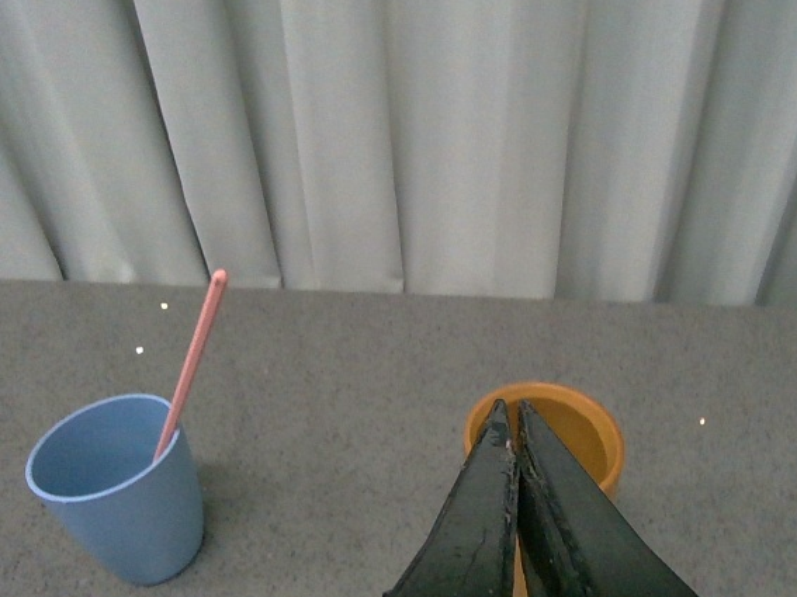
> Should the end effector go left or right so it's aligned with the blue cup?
For the blue cup, it's left.
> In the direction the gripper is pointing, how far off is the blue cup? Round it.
Approximately 0.13 m.
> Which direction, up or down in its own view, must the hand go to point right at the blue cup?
In the picture, down.
